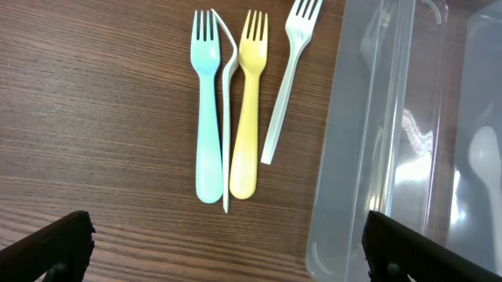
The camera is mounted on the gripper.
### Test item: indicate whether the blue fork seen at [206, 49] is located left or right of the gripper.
The answer is left.

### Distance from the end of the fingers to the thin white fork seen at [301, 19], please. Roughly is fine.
Estimated at 22 cm.

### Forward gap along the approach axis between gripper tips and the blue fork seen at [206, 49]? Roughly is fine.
Around 17 cm to go.

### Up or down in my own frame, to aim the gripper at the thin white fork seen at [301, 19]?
Move up.

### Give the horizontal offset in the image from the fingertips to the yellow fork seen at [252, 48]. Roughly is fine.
Looks like 2 cm to the right.

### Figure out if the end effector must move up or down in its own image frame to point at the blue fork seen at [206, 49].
I'd say up.

